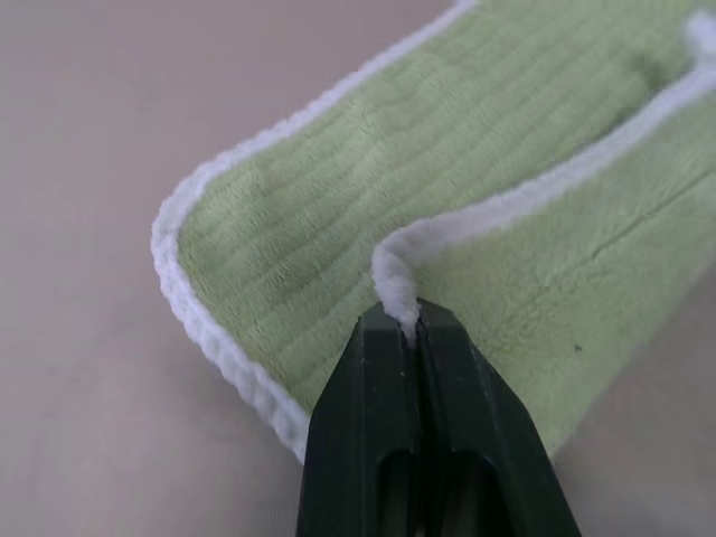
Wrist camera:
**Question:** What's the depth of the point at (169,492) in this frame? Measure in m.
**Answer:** Looks like 0.108 m.

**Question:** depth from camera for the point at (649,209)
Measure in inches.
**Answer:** 4.5 in.

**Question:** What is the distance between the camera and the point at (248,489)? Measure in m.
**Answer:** Somewhere near 0.106 m.

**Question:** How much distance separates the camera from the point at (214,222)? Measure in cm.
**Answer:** It's about 11.7 cm away.

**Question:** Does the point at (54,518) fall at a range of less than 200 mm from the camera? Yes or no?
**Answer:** yes

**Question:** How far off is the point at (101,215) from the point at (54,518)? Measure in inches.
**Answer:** Around 3.4 in.

